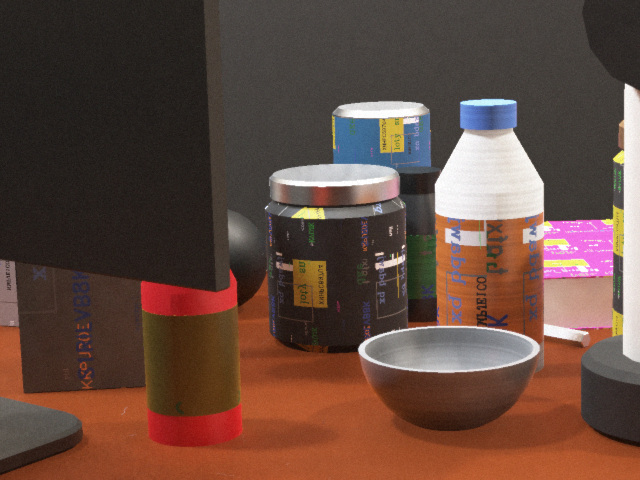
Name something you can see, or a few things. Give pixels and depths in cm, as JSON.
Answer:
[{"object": "jar", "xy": [335, 256], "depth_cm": 89.4}, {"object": "bowl", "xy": [449, 390], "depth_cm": 73.5}]

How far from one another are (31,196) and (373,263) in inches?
11.97

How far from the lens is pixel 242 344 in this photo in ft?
3.08

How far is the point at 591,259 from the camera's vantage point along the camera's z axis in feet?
3.25

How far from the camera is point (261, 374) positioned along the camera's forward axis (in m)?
0.87

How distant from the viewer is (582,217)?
1496mm

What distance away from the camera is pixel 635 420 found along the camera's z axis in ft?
2.38

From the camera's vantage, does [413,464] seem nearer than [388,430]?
Yes

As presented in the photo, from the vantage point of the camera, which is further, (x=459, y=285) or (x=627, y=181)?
(x=459, y=285)

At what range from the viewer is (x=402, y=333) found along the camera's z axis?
31.87 inches

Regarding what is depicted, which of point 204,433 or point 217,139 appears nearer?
point 217,139

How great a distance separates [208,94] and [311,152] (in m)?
0.88

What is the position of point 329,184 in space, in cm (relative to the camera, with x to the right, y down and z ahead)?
(0.5, -3.1, 89.1)

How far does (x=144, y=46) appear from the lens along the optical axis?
1.913 ft

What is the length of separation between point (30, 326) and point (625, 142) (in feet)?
1.07

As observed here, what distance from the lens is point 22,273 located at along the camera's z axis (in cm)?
83.5

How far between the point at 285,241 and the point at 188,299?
0.574ft

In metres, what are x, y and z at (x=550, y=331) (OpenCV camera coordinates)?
(0.134, 0.053, 0.920)
